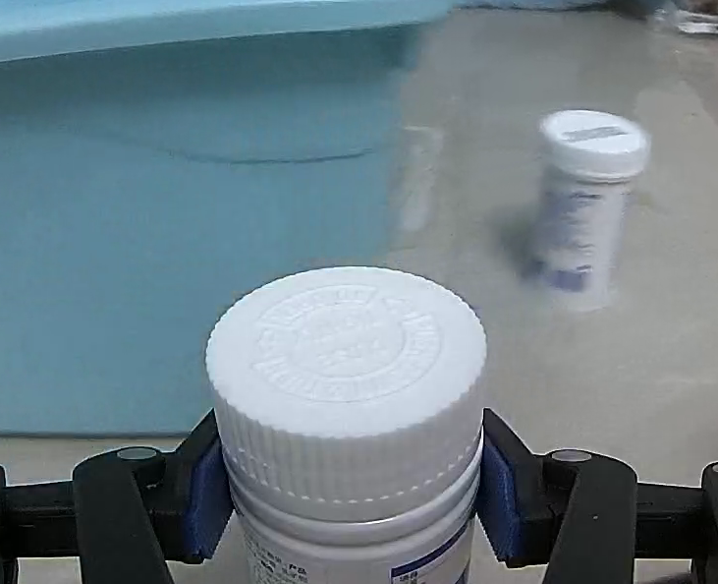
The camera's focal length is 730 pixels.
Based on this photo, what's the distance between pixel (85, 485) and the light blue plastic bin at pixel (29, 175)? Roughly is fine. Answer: 14 cm
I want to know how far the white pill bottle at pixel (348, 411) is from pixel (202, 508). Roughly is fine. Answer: 3 cm
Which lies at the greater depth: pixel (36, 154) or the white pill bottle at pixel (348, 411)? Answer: pixel (36, 154)
